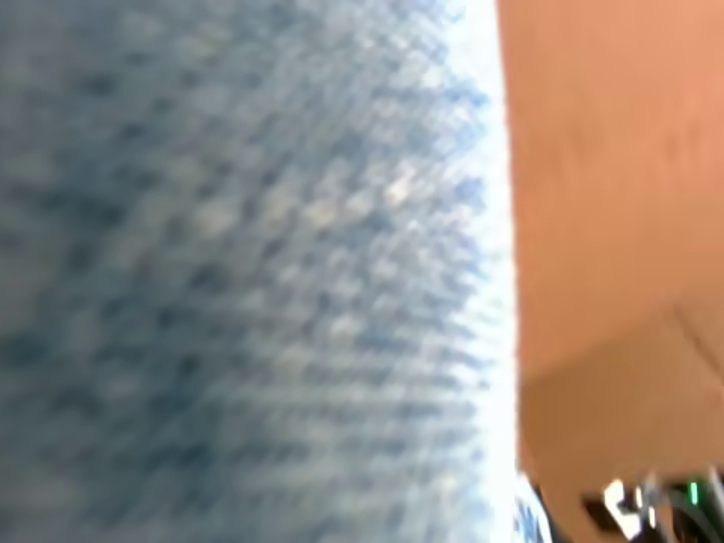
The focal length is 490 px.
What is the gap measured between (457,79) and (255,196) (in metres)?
0.04

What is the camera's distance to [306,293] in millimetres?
63

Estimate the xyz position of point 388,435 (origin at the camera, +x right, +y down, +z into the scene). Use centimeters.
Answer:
(0.3, 2.1, 6.3)

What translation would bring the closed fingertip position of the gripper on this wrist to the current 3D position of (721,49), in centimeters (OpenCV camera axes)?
(32.5, -23.3, 35.0)

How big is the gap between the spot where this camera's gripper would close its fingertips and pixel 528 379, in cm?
92.2

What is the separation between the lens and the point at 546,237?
0.59 metres

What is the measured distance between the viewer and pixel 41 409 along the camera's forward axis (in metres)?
0.05

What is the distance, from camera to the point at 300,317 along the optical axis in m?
0.06

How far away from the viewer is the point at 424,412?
66 mm

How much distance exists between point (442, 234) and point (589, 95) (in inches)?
17.26

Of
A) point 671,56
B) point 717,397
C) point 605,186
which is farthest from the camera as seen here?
point 717,397

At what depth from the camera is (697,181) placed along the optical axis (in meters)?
0.59

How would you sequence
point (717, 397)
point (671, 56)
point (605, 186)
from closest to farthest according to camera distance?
point (671, 56) → point (605, 186) → point (717, 397)

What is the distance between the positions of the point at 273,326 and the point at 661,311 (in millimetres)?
963

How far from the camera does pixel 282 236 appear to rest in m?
0.06

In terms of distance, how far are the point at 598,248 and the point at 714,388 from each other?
397mm

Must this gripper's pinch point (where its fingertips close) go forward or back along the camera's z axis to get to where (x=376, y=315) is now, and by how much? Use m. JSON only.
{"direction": "back", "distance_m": 0.028}

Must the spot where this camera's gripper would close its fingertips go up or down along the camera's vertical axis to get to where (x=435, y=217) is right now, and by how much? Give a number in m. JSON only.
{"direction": "up", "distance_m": 0.042}

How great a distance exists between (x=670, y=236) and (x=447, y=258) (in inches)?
28.45

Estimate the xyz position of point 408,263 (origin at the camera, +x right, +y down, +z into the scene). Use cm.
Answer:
(0.7, -0.1, 7.1)

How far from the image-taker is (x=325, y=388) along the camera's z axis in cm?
6.1

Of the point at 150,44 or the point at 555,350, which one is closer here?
the point at 150,44

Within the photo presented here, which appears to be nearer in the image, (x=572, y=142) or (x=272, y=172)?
(x=272, y=172)

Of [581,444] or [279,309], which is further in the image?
[581,444]

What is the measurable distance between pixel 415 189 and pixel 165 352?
0.135 feet

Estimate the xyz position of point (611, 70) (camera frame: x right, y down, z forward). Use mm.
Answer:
(215, -173, 426)

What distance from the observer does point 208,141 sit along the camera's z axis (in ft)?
0.20
